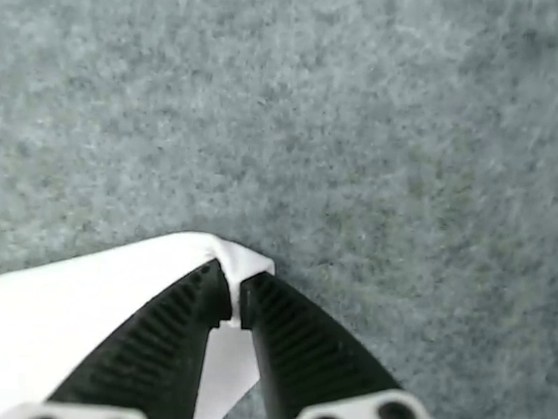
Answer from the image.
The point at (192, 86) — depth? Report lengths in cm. 11.1
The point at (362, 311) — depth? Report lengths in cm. 12.5
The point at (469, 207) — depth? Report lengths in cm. 11.7
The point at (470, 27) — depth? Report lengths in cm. 10.6
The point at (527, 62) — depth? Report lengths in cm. 10.8
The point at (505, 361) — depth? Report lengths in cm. 12.8
